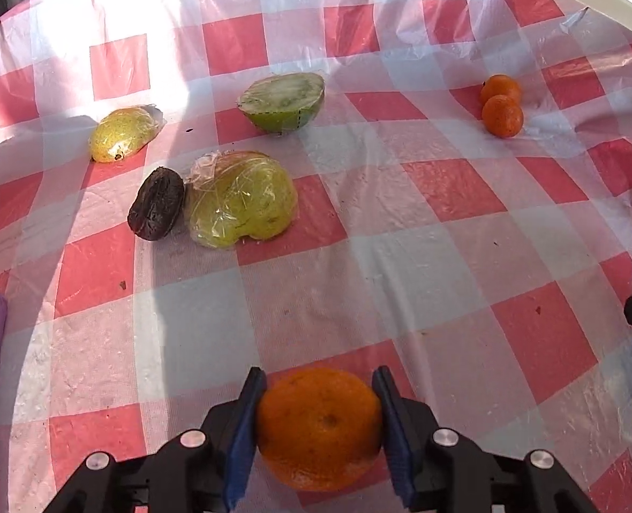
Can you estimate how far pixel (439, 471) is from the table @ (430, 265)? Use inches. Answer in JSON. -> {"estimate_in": 4.4}
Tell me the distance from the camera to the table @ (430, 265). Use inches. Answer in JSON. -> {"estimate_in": 6.3}
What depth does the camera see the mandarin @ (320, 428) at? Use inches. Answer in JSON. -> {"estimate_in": 3.3}
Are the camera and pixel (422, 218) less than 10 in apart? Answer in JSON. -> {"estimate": true}
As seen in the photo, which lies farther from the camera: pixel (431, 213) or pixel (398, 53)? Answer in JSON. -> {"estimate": "pixel (398, 53)"}
